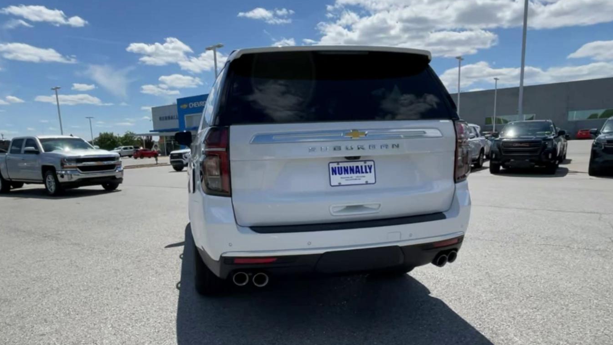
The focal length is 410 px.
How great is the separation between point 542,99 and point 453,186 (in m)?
60.4

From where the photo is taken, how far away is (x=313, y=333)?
9.68 feet

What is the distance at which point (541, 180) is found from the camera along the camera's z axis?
39.3 feet

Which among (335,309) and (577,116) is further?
(577,116)

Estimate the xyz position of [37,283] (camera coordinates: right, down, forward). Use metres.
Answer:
(-2.78, 1.15, 4.30)

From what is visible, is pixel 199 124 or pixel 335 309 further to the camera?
pixel 199 124

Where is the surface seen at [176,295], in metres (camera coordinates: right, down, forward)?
(-1.19, 1.14, 3.78)

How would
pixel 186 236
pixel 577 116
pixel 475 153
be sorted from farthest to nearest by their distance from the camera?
pixel 577 116, pixel 475 153, pixel 186 236

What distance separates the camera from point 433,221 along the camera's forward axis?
2829 mm

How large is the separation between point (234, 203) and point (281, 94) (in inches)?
31.6

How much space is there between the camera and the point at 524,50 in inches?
841

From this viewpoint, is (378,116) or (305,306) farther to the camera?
(305,306)

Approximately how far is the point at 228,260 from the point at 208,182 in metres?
0.53

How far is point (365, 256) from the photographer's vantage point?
2.69 m

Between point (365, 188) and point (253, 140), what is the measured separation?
0.82 meters

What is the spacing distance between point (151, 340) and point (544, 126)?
50.0ft

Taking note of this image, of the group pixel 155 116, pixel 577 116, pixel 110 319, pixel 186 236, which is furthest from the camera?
pixel 155 116

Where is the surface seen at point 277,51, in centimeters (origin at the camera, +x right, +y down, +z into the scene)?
(-20, -84, 285)

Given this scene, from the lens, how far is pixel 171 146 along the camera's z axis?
64456mm

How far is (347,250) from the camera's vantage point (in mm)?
2661

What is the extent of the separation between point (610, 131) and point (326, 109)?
13638 mm

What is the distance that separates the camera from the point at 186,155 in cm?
2377

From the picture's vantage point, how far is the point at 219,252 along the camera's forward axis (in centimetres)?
266
